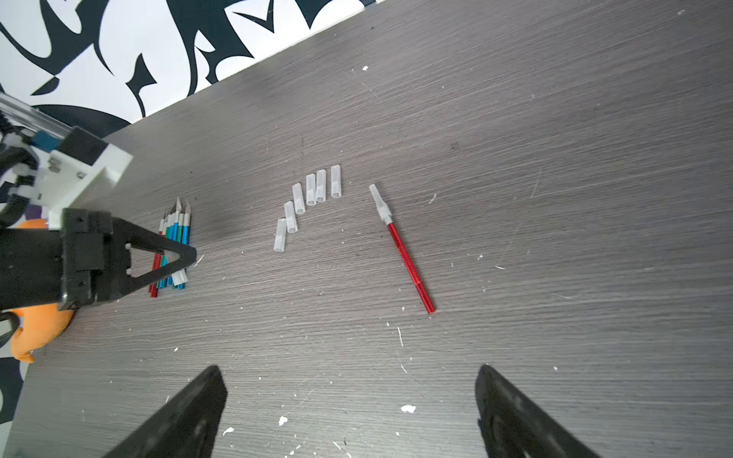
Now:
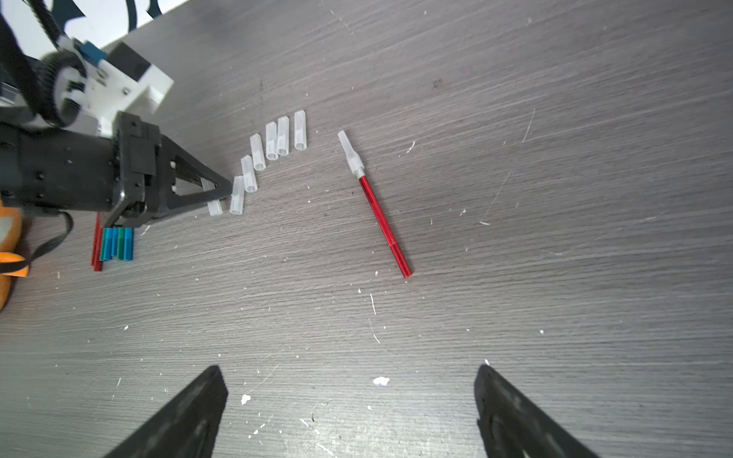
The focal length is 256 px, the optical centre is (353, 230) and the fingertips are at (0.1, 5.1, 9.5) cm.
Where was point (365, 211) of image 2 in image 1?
[393, 253]
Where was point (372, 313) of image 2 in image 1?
[399, 345]
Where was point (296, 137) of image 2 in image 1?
[332, 187]
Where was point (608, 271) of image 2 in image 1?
[613, 315]
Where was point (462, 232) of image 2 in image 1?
[480, 275]
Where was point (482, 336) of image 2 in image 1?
[501, 370]
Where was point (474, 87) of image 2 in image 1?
[487, 150]
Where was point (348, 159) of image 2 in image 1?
[377, 207]
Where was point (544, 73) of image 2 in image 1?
[547, 140]
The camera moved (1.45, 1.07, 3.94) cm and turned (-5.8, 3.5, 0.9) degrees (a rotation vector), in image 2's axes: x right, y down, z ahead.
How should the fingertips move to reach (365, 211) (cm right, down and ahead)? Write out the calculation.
Same point in image 1: (393, 253)
Lens distortion: small, but non-square pixels can throw off triangulation
Depth: about 24.2 cm
Right of the camera = (x - centre x) * depth / focal length = (365 - 353) * 24.2 / 256 = 1.1 cm
Down from the camera = (y - centre y) * depth / focal length = (211 - 230) * 24.2 / 256 = -1.8 cm
From the fingertips = (right, down, depth) - fingertips = (1.1, -1.8, 24.2) - (0.1, 5.1, 9.5) = (1.0, -6.9, 14.7) cm
Between the fingers? no
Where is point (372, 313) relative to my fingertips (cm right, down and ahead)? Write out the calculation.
Same point in image 1: (399, 345)
Lens distortion: small
Without the rotation = (399, 345) rotated by (5.8, -3.5, -0.9) degrees = (383, 314)
Parallax in x = 383 - 372 = 11 px
Pixels from centre = 383 - 353 = 30 px
Depth = (focal length * move right - pixels from centre * move ahead) / parallax = (256 * 1.45 - 30 * 3.94) / 11 = (371.2 - 118.2) / 11 = 253 / 11 = 23.0 cm
Right of the camera: about 1.7 cm
Down from the camera: about 7.0 cm
From the fingertips = (right, down, depth) - fingertips = (1.7, 7.0, 23.0) - (0.1, 5.1, 9.5) = (1.6, 1.9, 13.5) cm
Between the fingers? no
